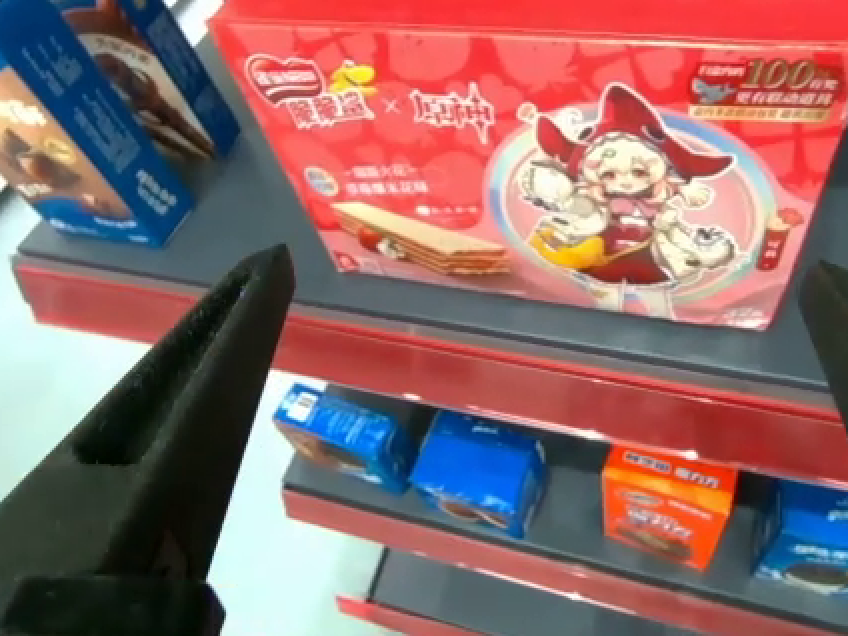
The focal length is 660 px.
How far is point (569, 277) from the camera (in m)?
0.303
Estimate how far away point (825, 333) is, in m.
0.116
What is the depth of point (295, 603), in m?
1.197
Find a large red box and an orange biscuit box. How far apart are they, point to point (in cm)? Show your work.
Large red box: at (555, 113), depth ≈ 22.7 cm
Orange biscuit box: at (665, 493), depth ≈ 52.3 cm
Difference across the image ≈ 24.0 cm
Depth difference = 52.3 − 22.7 = 29.6 cm
Total distance = √(difference across the image² + depth difference²) = √(24.0² + 29.6²) = 38.1 cm
